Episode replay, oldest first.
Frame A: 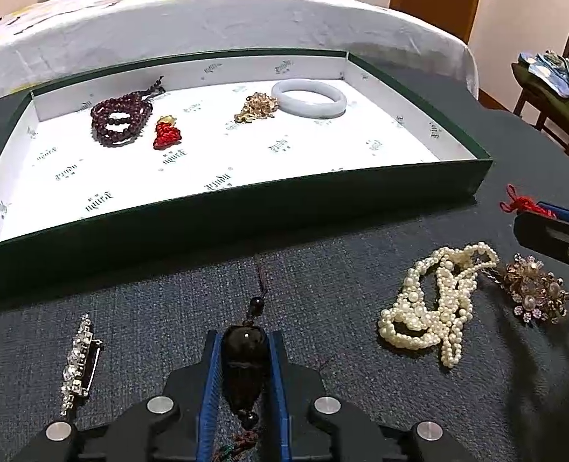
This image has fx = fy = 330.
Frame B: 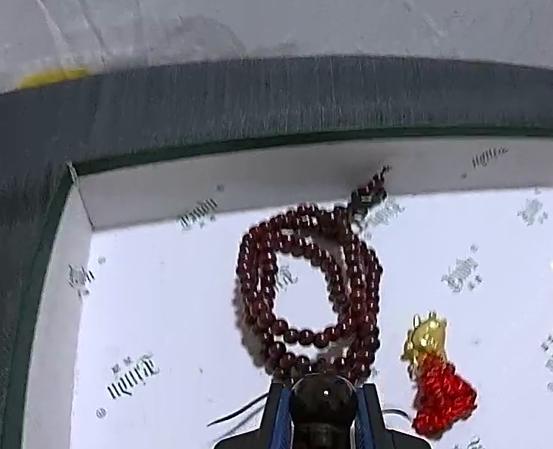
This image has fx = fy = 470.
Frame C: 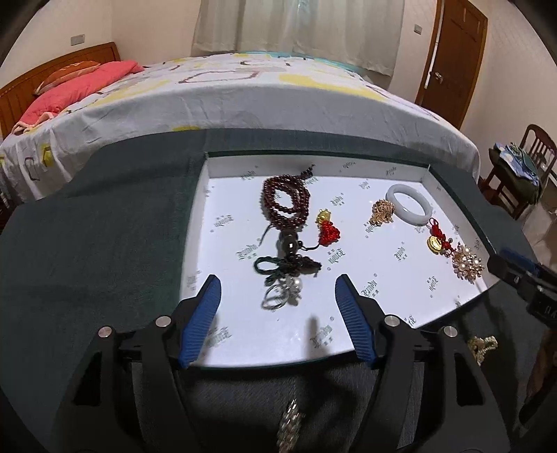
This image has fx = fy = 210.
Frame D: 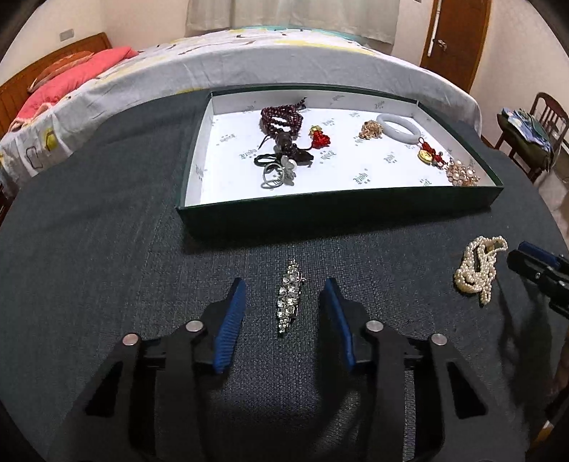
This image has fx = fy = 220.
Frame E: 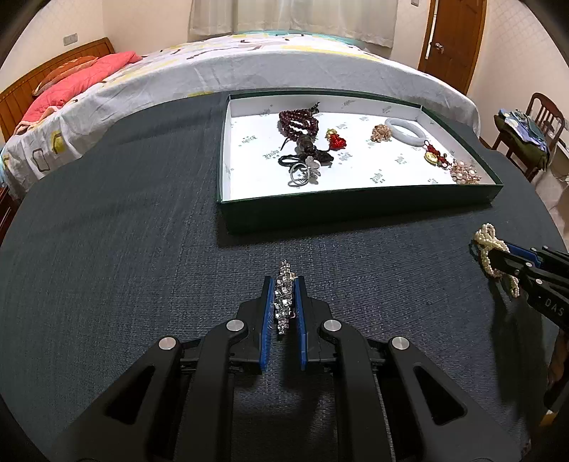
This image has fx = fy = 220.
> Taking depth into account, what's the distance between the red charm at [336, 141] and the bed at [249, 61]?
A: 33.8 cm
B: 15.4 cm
A
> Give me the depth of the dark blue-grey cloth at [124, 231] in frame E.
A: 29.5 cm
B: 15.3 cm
B
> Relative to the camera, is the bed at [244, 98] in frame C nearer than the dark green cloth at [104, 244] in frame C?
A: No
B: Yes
A
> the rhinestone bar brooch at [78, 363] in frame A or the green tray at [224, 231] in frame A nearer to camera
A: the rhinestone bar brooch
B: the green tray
A
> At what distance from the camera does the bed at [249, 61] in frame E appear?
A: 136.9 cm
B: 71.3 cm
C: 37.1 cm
C
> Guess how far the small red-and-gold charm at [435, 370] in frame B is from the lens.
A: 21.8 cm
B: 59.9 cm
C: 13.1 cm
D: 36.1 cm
C
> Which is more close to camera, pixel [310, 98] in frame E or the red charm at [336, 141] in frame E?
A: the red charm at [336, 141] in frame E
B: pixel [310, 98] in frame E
A
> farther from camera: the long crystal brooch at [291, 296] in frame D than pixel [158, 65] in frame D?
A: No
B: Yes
A
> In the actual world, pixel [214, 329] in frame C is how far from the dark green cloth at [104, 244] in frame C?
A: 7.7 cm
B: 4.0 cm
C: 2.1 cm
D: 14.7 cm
D
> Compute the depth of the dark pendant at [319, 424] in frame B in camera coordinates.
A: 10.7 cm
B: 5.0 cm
A
